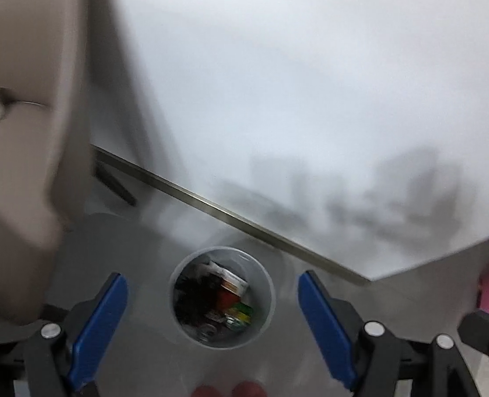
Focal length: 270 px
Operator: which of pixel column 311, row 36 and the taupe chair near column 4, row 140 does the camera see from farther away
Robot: It would be the taupe chair near column 4, row 140.
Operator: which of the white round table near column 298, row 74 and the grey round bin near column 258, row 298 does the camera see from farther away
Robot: It would be the grey round bin.
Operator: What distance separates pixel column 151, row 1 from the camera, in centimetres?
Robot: 30.8 cm, roughly.
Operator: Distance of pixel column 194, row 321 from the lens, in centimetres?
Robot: Roughly 67.5 cm from the viewpoint.
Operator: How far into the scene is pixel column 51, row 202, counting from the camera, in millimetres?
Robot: 318 mm.
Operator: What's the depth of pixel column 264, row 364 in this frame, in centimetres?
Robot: About 72.5 cm.
